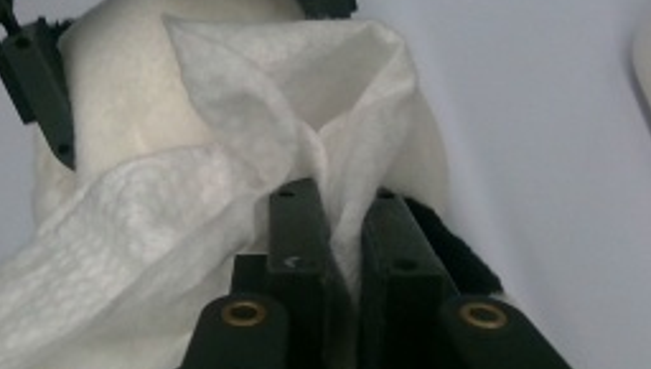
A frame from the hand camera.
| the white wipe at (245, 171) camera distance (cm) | 12.4 |
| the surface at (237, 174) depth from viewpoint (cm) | 12.4 |
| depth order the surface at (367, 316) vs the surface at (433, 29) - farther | surface at (433, 29) |
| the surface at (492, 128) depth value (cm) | 27.3 |
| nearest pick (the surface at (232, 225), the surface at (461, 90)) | surface at (232, 225) |
